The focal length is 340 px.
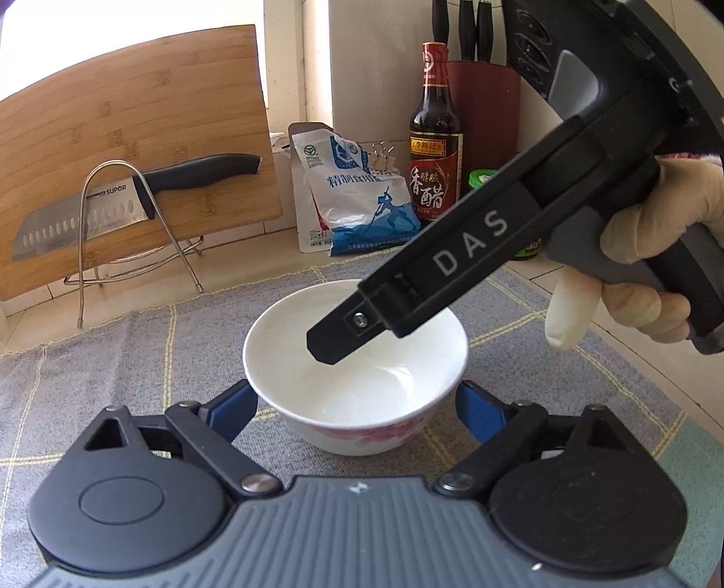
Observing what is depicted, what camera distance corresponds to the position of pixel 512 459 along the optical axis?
6.7 centimetres

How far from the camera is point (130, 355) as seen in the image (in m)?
0.232

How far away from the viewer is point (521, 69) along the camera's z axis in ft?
0.413

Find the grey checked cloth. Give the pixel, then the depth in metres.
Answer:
[114,362], 0.225 metres

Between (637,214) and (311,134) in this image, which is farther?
(311,134)

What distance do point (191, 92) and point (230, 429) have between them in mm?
345

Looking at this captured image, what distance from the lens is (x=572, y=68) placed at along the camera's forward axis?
77 millimetres

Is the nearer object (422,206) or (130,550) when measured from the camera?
(130,550)

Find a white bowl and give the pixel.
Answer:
(354, 362)

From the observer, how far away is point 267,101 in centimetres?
43.5

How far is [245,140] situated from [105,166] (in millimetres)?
150

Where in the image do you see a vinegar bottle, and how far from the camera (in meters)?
(436,149), 0.361 meters

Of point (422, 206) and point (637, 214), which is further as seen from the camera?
point (422, 206)

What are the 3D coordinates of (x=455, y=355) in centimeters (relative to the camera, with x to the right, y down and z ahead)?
(4.6, 2.5, 15.6)

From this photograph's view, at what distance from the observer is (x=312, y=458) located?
0.546 feet

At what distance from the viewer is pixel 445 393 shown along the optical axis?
13.4 cm

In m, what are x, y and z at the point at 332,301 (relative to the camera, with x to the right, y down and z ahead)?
(-0.016, -0.001, 0.208)

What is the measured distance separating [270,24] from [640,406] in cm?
63.0

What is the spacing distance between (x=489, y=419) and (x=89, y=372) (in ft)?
0.955

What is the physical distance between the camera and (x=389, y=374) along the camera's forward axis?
20.7 cm
